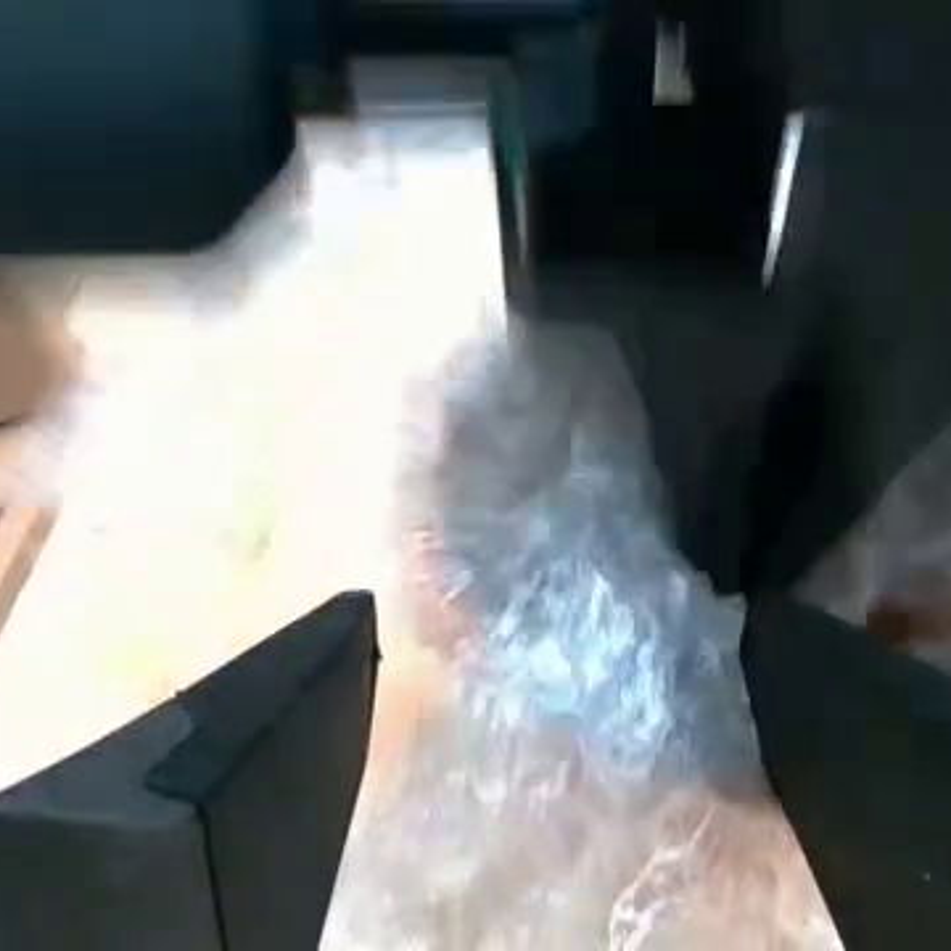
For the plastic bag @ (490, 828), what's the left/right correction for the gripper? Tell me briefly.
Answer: Probably 1.1 cm left.
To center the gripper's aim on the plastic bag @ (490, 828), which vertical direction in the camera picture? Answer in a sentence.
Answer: Move down in the image.
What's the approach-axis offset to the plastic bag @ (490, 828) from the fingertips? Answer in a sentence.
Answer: I'd say 3.7 cm.
